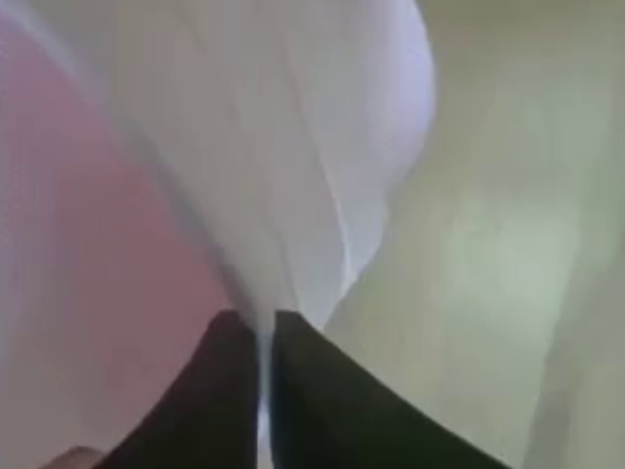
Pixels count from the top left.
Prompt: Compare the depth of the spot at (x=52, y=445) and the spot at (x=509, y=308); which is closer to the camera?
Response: the spot at (x=52, y=445)

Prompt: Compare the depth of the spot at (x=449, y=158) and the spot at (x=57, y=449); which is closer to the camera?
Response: the spot at (x=57, y=449)

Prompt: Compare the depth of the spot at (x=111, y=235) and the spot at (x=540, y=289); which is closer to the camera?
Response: the spot at (x=111, y=235)

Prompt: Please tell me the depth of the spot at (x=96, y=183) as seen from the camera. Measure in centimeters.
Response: 13.7 cm

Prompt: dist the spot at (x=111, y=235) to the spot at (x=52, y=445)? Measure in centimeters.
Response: 5.0 cm

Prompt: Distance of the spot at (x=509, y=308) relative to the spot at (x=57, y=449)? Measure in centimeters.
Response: 21.7 cm

